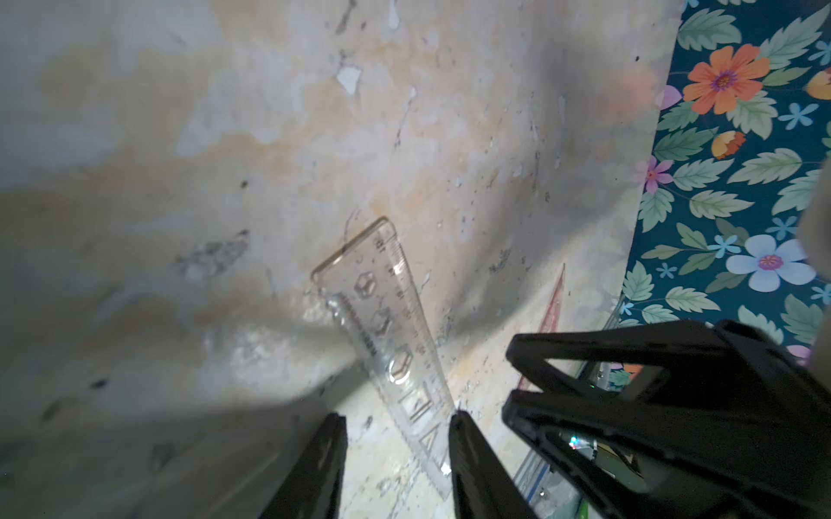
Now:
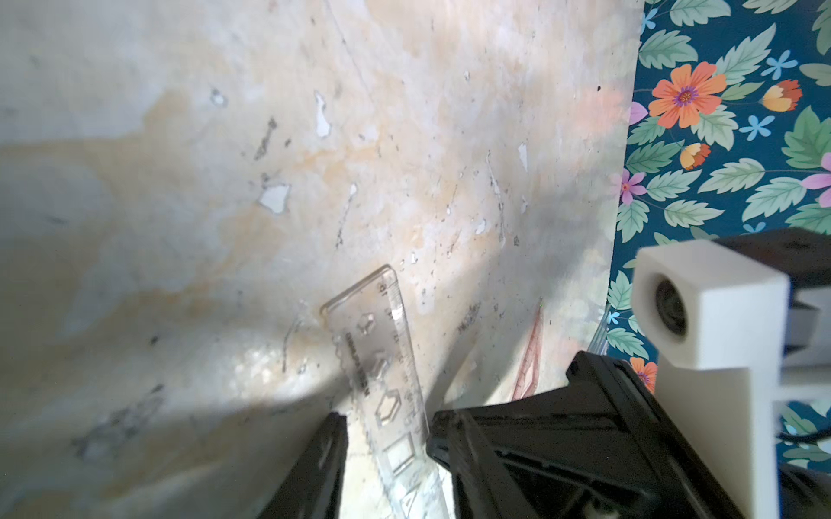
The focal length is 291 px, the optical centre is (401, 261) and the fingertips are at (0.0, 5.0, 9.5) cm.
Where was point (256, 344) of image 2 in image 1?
[323, 220]
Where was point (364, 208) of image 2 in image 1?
[420, 115]
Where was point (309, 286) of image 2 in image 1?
[370, 178]
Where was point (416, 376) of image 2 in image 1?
[450, 303]
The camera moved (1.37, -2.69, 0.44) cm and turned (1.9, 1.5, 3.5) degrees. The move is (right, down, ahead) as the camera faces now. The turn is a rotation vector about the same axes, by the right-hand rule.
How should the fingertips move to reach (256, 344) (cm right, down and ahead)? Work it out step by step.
Match in image 1: (323, 220)
Lens distortion: small
Corrected for the turn = (323, 220) rotated by (-1.9, -1.5, -3.5) degrees = (313, 235)
Shift in y = 235 - 344 = -109 px
Pixels from centre = 235 - 261 = -26 px
Depth = (focal length · move down - pixels from centre · move ahead) / shift = (291 · (-2.69) - (-26) · 0.44) / (-109) = (-782.79 - (-11.44)) / (-109) = -771.35 / (-109) = 7.1 cm
Right of the camera = (x - centre x) · depth / focal length = (256 - 401) · 7.1 / 291 = -3.5 cm
Down from the camera = (y - centre y) · depth / focal length = (344 - 261) · 7.1 / 291 = 2.0 cm
Offset = (right, down, depth) - fingertips = (-3.5, 2.0, 7.1) - (0.0, 5.0, 9.5) = (-3.5, -3.0, -2.4) cm
Between the fingers? no
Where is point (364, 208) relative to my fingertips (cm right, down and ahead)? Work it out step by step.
Match in image 1: (420, 115)
Lens distortion: small
Corrected for the turn = (420, 115) rotated by (-1.9, -1.5, -3.5) degrees = (404, 126)
Shift in y = 126 - 208 = -82 px
Pixels from centre = 126 - 261 = -135 px
Depth = (focal length · move down - pixels from centre · move ahead) / shift = (291 · (-2.69) - (-135) · 0.44) / (-82) = (-782.79 - (-59.4)) / (-82) = -723.39 / (-82) = 8.8 cm
Right of the camera = (x - centre x) · depth / focal length = (364 - 401) · 8.8 / 291 = -1.1 cm
Down from the camera = (y - centre y) · depth / focal length = (208 - 261) · 8.8 / 291 = -1.6 cm
Offset = (right, down, depth) - fingertips = (-1.1, -1.6, 8.8) - (0.0, 5.0, 9.5) = (-1.1, -6.6, -0.7) cm
Between the fingers? no
